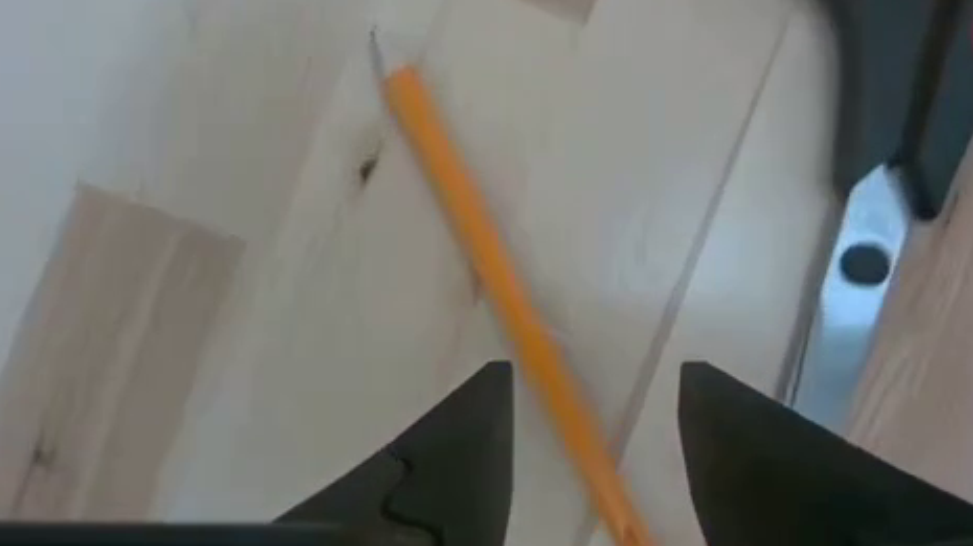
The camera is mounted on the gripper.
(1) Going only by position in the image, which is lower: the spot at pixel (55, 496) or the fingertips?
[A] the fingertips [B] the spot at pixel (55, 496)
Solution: [B]
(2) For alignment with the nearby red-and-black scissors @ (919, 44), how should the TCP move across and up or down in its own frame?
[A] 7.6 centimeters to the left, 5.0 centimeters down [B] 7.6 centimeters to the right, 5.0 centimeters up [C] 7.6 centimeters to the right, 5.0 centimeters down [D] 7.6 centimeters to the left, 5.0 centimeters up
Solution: [B]
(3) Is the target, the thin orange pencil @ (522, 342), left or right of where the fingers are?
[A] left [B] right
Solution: [A]
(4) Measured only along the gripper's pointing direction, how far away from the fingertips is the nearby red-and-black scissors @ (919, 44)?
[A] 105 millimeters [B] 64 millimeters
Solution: [B]
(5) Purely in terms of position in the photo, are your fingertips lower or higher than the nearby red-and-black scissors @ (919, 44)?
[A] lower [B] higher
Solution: [A]
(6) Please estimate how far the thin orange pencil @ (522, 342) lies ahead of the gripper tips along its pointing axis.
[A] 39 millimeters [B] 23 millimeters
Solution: [A]
